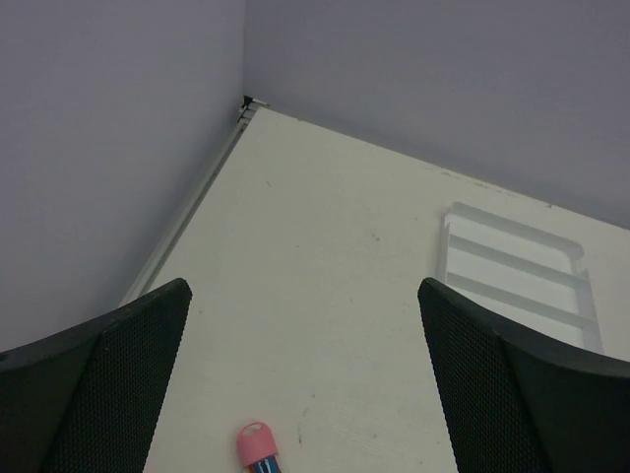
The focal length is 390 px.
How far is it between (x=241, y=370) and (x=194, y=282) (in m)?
0.148

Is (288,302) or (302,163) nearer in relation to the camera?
(288,302)

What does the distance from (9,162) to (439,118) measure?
2.280 ft

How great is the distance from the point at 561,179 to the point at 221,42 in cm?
72.5

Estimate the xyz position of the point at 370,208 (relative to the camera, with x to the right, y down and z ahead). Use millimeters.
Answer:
(91, -57, 710)

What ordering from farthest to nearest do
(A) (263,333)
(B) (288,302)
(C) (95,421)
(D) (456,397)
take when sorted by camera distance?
(B) (288,302) > (A) (263,333) > (D) (456,397) > (C) (95,421)

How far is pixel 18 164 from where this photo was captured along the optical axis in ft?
1.040

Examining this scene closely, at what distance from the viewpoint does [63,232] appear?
401mm

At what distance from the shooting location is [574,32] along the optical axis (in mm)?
595

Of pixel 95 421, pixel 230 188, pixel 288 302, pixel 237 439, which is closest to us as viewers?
pixel 95 421

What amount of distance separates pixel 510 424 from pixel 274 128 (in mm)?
764

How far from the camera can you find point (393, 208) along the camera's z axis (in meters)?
0.720

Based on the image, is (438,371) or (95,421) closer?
(95,421)

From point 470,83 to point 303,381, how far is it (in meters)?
0.589

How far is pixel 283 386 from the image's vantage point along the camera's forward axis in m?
0.503

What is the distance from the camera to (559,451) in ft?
0.222

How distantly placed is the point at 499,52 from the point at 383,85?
0.207m

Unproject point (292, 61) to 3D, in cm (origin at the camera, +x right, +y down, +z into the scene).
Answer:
(-5.6, -34.8, 74.7)

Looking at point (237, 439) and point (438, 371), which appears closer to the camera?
point (438, 371)

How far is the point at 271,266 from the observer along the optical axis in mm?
601

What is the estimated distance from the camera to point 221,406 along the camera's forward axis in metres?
0.476

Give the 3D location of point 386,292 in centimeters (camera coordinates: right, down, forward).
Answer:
(10.4, 8.4, 61.4)

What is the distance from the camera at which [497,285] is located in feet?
2.168
